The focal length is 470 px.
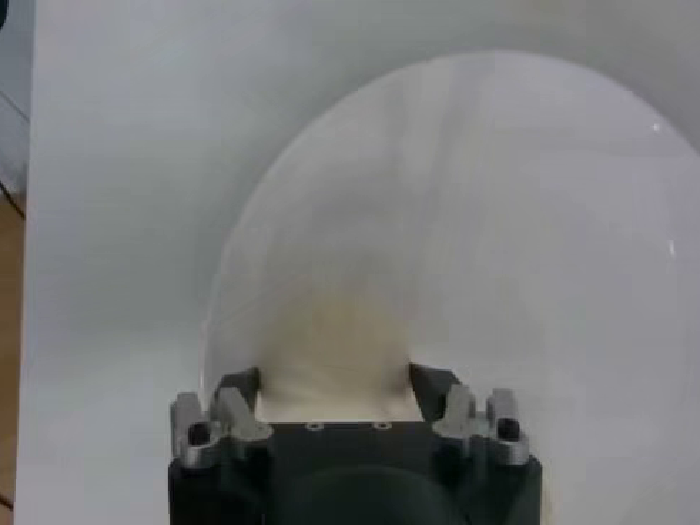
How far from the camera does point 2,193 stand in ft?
2.395

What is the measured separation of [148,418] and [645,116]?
308 mm

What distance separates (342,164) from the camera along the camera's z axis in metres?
0.234

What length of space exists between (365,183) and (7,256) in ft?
3.047

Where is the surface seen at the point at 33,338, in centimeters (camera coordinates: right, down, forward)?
(-15.5, 3.7, 21.6)

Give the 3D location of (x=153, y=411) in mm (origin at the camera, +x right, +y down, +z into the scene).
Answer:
(-100, 76, 230)

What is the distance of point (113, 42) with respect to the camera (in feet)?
0.727

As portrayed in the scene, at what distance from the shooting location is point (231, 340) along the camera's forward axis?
222mm

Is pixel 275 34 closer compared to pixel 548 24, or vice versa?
pixel 275 34

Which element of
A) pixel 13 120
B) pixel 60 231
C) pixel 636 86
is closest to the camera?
pixel 60 231

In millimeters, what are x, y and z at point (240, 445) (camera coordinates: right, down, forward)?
(-35, 59, 147)

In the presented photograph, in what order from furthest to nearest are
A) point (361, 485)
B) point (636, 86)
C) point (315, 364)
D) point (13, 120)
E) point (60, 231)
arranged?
point (13, 120) → point (636, 86) → point (315, 364) → point (60, 231) → point (361, 485)

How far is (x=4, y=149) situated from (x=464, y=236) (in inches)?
29.24

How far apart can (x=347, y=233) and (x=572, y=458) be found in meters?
0.192

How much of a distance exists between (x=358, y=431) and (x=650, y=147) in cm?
23.2

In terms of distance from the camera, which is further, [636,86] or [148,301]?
[636,86]

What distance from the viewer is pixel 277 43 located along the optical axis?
240 millimetres

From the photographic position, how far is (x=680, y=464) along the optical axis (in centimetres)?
30.1

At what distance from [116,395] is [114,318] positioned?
0.128ft

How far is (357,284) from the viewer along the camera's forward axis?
0.812ft

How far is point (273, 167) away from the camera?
0.219m

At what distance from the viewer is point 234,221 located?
0.238m

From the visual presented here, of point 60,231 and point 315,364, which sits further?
point 315,364
